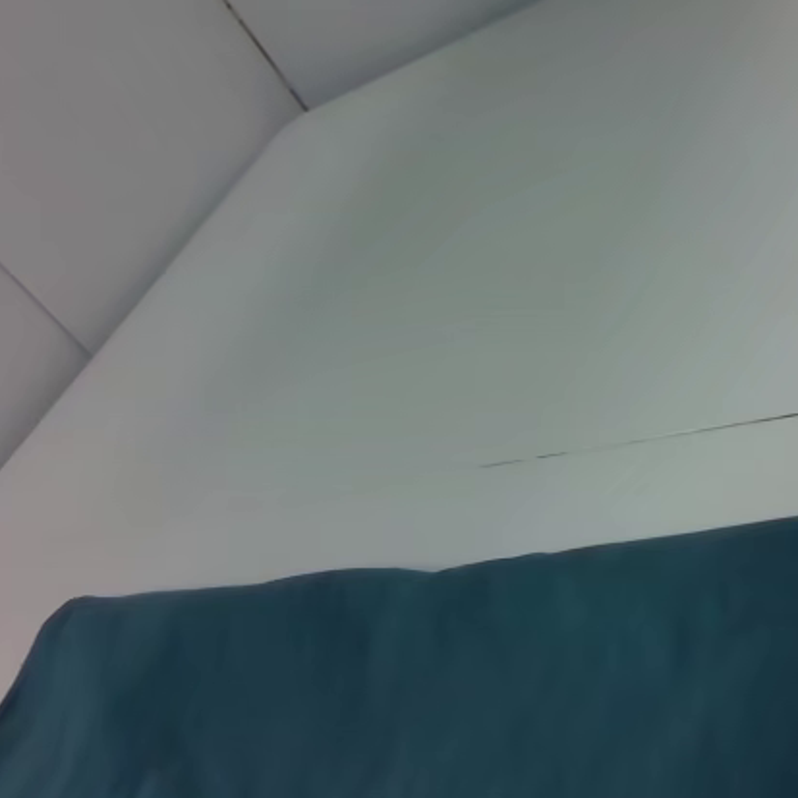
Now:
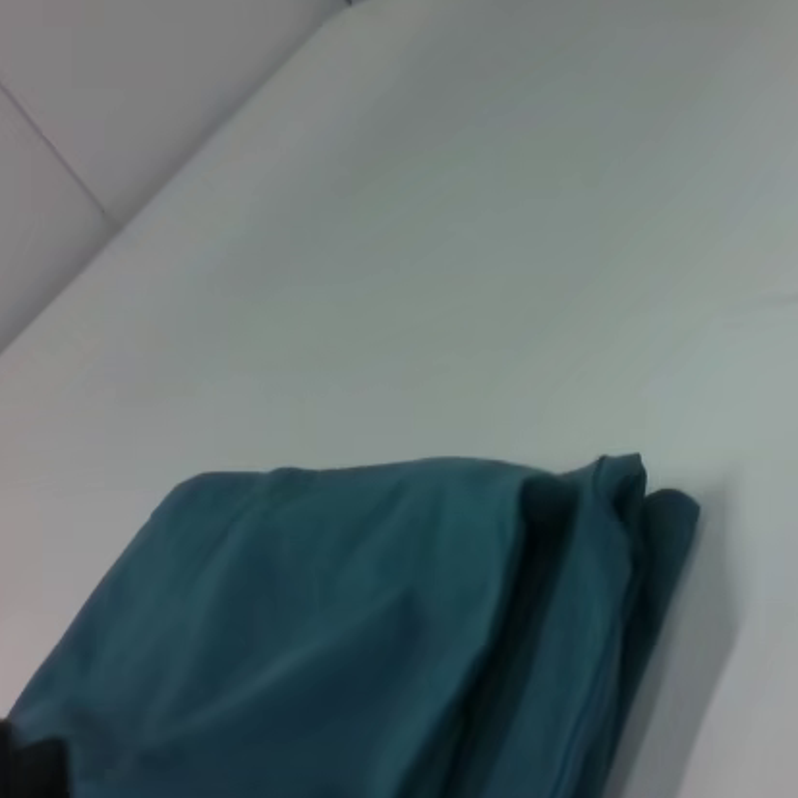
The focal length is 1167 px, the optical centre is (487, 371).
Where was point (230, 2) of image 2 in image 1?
[186, 121]
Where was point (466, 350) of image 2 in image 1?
[446, 480]
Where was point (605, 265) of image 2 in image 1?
[579, 383]
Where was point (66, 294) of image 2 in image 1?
[40, 430]
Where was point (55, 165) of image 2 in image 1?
[20, 300]
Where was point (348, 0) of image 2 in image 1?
[303, 107]
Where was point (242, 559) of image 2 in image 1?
[233, 723]
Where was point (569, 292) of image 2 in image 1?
[544, 413]
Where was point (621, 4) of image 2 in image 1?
[571, 104]
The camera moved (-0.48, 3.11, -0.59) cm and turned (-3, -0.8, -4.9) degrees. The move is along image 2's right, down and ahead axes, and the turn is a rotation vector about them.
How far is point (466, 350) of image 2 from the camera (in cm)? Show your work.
In image 1: (446, 480)
Lens distortion: small
Without the rotation = (446, 480) rotated by (3, 0.8, 4.9) degrees = (456, 415)
Disparity in y = 415 − 350 = 65 px
Pixels from centre = 415 − 371 = 44 px
Depth = (focal length × move down − pixels from centre × move ahead) / disparity = (1167 × 3.11 − 44 × (-0.59)) / 65 = (3629.37 − (-25.96)) / 65 = 3655.33 / 65 = 56.2 cm
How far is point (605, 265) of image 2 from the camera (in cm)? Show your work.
In image 1: (579, 383)
Lens distortion: small
Without the rotation = (579, 383) rotated by (3, 0.8, 4.9) degrees = (597, 330)
Disparity in y = 330 − 265 = 65 px
Pixels from centre = 330 − 371 = -41 px
Depth = (focal length × move down − pixels from centre × move ahead) / disparity = (1167 × 3.11 − (-41) × (-0.59)) / 65 = (3629.37 − 24.19) / 65 = 3605.18 / 65 = 55.5 cm
